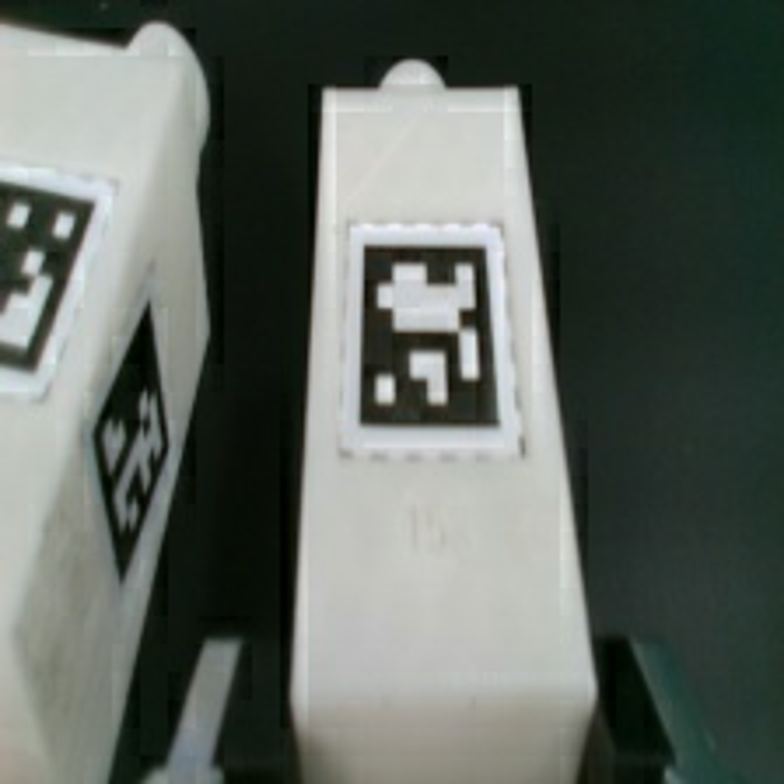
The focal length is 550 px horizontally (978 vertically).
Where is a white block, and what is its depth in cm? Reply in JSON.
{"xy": [442, 631], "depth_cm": 6.0}
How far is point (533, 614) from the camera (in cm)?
6.1
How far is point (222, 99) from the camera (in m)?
0.15
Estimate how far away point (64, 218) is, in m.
0.09
